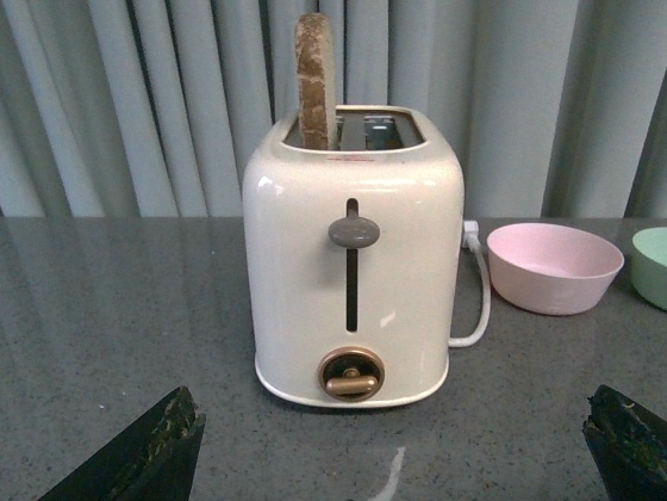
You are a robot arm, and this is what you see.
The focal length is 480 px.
> What's the remaining forward stroke to the brown slice @ (313, 38)? Answer in a sentence.
The brown slice @ (313, 38) lies ahead of the gripper tips, along the gripper axis, by 23.9 cm.
> What's the remaining forward stroke to the toaster @ (354, 227)? Answer in a sentence.
The toaster @ (354, 227) lies ahead of the gripper tips, along the gripper axis, by 12.5 cm.
> Should the arm shift up or down, in the image from its camera, to be aimed at the brown slice @ (313, 38)? Answer in a sentence.
Seen from the hand camera, aiming at the brown slice @ (313, 38) calls for a shift up.
> Is the brown slice @ (313, 38) to the gripper's left or to its right? Answer in a sentence.
To bring the tool in line with the brown slice @ (313, 38), nudge it left.
